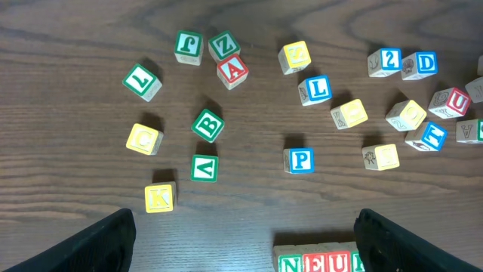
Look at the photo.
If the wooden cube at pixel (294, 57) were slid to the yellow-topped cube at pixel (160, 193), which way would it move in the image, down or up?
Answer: down
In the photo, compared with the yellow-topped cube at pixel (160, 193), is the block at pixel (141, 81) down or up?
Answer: up
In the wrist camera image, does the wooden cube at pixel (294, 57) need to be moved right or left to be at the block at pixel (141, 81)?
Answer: left
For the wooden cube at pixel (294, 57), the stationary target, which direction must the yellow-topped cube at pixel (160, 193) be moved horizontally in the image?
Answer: right
